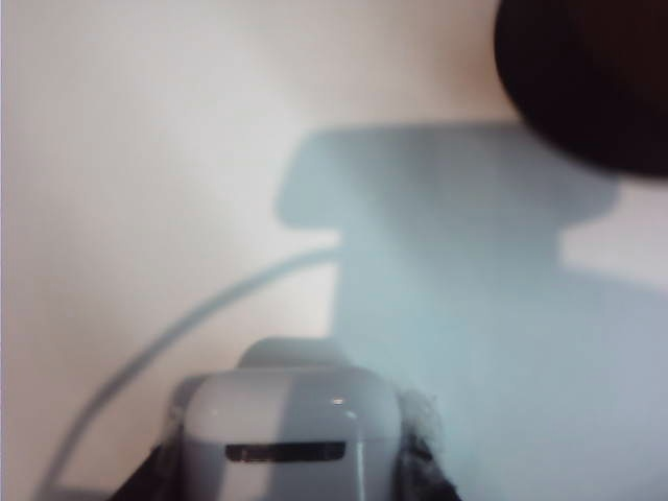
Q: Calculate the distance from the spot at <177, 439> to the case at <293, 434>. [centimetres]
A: 2.2
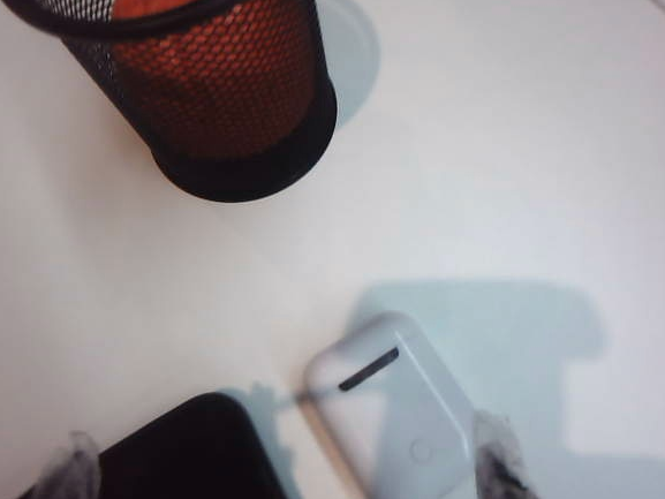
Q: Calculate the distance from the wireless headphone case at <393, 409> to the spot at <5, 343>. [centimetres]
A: 15.9
